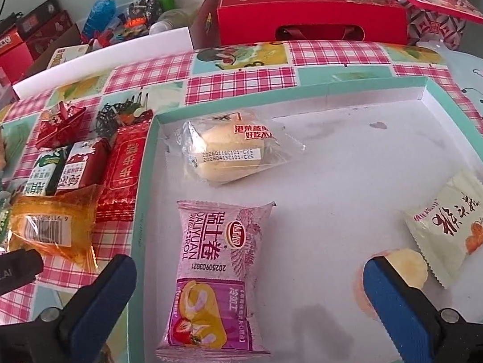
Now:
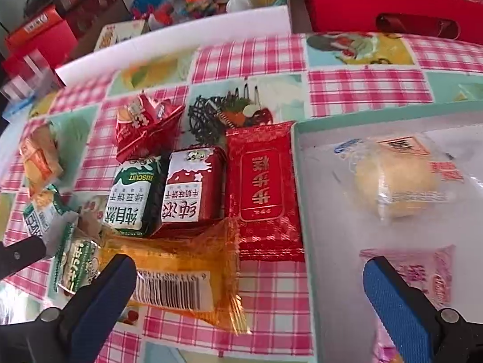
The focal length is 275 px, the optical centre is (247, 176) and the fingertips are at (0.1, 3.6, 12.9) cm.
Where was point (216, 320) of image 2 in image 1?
[76, 259]
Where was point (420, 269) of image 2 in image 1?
[220, 215]
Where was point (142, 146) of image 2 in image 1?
[54, 138]
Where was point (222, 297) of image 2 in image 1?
[81, 240]
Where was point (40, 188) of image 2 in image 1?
out of view
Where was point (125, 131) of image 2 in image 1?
[44, 127]
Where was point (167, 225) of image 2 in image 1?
[59, 191]
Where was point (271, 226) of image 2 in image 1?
[126, 191]
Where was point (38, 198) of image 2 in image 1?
out of view
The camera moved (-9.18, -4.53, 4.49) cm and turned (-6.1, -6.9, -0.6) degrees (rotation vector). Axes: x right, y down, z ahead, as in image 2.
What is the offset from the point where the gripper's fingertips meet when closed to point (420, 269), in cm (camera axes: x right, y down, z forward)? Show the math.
Match in image 1: (220, 215)
Lens distortion: too large to triangulate
Depth ~ 12.3 cm
Right of the camera ~ 9.5 cm
Down from the camera ~ 5.1 cm
From the fingertips = (right, down, depth) - fingertips = (9.5, 5.1, 12.3) - (0.1, 3.6, 12.9) = (9.4, 1.5, -0.6) cm
Between the fingers? no
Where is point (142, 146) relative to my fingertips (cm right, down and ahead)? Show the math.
Match in image 1: (54, 138)
Lens distortion: too large to triangulate
Depth ~ 21.6 cm
Right of the camera ~ -8.8 cm
Down from the camera ~ -2.5 cm
From the fingertips = (right, down, depth) - fingertips = (-8.8, -2.5, 21.6) - (0.1, 3.6, 12.9) = (-8.9, -6.1, 8.7) cm
Between the fingers? no
